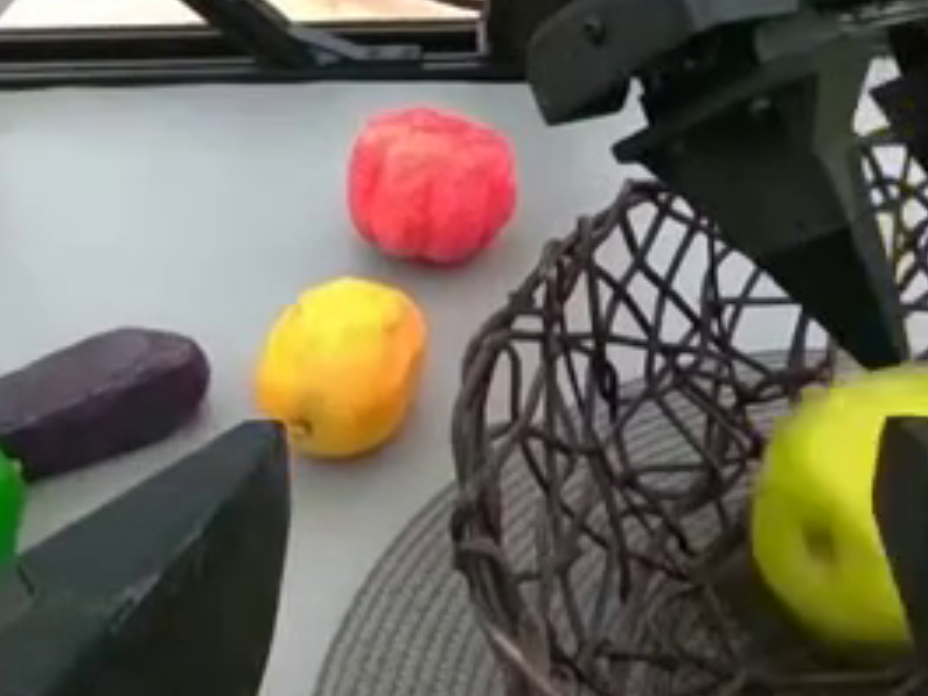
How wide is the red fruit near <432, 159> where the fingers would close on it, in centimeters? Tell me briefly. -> Roughly 7.2 centimetres.
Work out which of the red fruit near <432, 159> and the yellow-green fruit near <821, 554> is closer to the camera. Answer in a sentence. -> That's the yellow-green fruit.
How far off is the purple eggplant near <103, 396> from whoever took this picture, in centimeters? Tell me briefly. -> About 39.1 centimetres from the camera.
